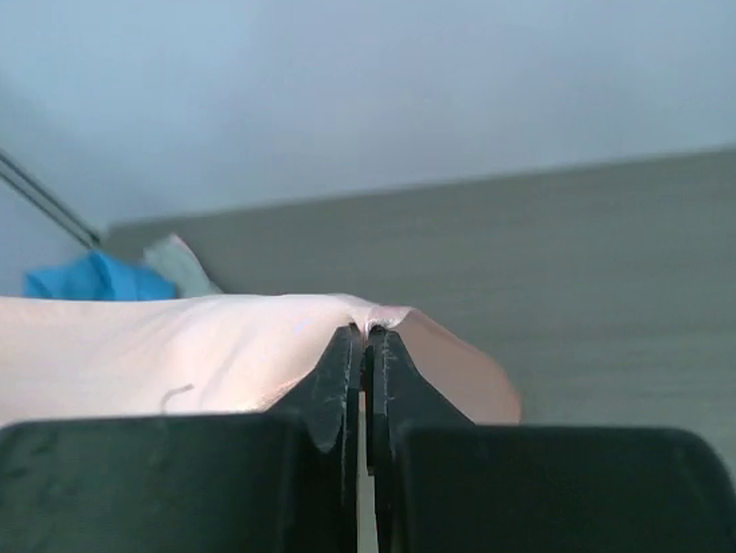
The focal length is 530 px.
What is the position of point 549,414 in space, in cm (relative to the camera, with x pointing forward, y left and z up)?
(54.8, -19.2, -14.6)

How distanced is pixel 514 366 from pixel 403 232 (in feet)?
0.86

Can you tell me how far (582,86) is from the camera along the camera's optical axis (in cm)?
60.8

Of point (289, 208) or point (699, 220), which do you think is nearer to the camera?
point (699, 220)

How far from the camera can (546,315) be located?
2.009ft

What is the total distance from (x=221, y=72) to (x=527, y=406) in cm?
54.7

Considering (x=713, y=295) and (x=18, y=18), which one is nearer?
(x=713, y=295)

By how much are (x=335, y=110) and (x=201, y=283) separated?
328 mm

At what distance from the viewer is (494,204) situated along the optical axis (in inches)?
28.82

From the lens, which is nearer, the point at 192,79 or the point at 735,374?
the point at 735,374

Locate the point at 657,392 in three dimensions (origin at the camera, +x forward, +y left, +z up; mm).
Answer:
(525, -297, -119)

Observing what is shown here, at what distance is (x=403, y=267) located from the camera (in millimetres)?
722

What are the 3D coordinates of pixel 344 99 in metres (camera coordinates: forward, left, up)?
(0.675, 0.030, 0.227)

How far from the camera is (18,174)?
0.88 meters

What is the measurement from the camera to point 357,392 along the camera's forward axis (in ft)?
0.32

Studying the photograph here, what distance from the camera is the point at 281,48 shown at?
627mm

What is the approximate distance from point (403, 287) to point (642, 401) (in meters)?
0.32

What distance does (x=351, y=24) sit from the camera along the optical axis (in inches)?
23.22

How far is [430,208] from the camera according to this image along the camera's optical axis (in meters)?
0.77

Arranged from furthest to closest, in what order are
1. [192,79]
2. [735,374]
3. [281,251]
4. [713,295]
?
[281,251] > [192,79] > [713,295] > [735,374]

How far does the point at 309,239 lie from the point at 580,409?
45.8 cm

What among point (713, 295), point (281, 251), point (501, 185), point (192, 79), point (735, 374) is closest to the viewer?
point (735, 374)

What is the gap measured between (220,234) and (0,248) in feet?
1.16
